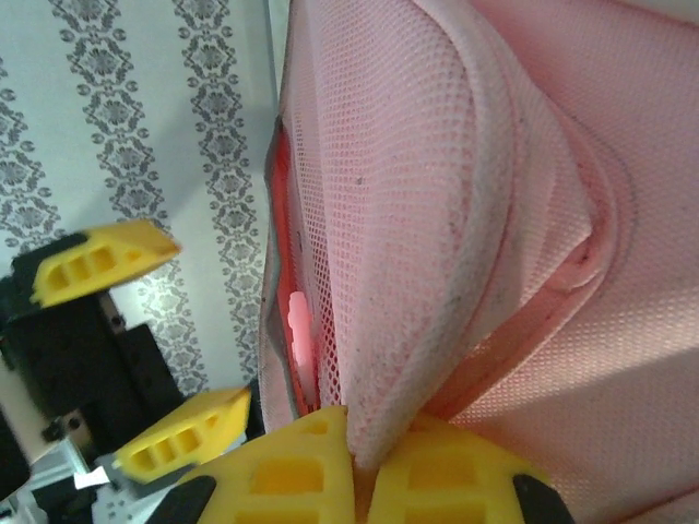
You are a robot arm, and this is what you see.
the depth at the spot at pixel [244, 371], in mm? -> 816
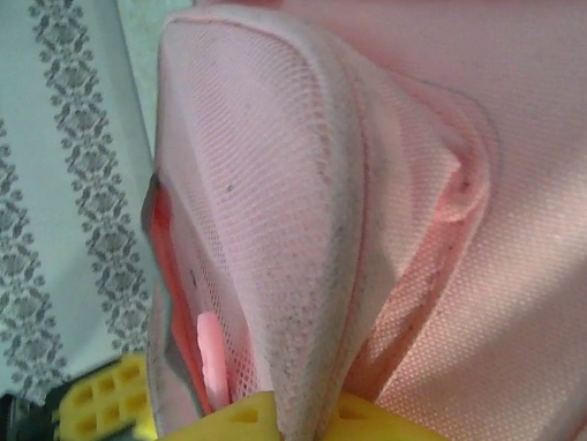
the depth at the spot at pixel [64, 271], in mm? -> 621
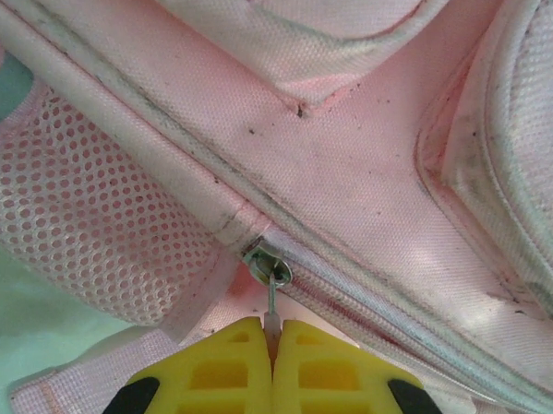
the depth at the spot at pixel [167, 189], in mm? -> 90
